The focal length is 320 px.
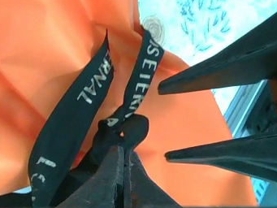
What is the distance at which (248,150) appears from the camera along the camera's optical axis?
6.32 inches

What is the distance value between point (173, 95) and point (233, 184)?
0.083m

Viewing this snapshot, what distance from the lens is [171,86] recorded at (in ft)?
0.631

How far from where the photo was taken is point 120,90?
21.6 centimetres

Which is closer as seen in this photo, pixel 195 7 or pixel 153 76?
pixel 153 76

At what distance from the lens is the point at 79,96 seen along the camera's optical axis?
0.622ft

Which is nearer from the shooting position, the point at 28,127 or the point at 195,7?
the point at 28,127

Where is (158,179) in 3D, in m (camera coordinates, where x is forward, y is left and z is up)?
(0.233, -0.015, -0.055)

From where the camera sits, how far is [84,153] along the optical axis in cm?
19.1

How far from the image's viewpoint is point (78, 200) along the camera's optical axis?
0.277 feet

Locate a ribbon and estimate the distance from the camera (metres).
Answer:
[77, 102], 0.188 metres

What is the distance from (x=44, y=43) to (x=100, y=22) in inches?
1.80

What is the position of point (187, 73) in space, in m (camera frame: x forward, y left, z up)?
(0.187, -0.028, 0.018)

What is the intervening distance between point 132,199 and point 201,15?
312 millimetres

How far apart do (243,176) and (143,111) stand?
0.312 ft

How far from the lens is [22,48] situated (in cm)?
17.8

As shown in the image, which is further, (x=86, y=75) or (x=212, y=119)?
(x=212, y=119)

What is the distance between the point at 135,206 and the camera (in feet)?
0.261
